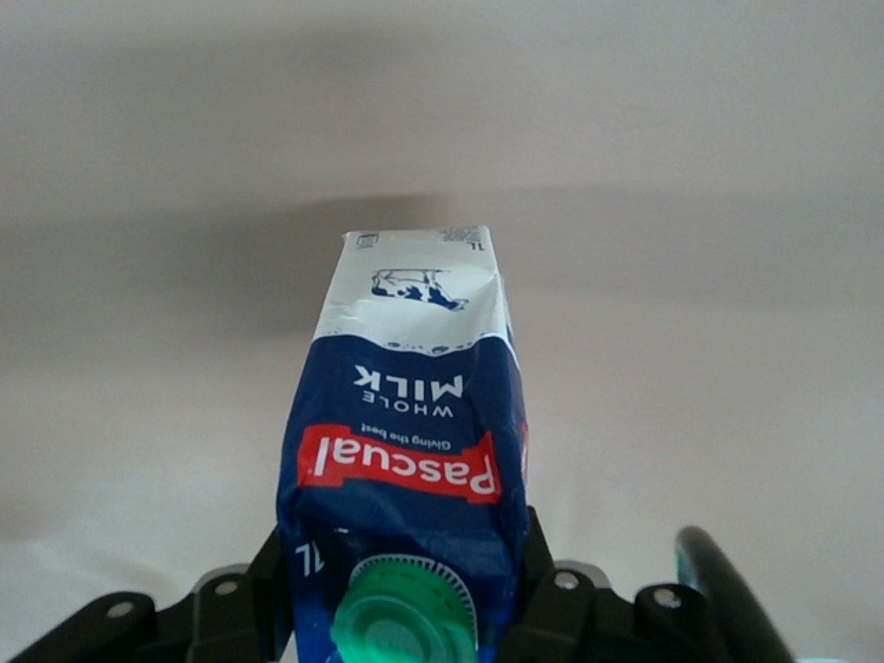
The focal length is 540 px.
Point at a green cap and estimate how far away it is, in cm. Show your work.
Position in the image: (401, 613)
Opposite edges: (337, 611), (468, 611)
Size in the image = 468 − 337 = 131 px
Real size ≈ 2.6 cm
Depth = focal length × real size ÷ size in the image = 540 × 2.6 ÷ 131 = 10.7 cm
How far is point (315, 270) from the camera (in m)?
0.401
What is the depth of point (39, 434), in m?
0.498
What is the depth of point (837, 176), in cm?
36.0
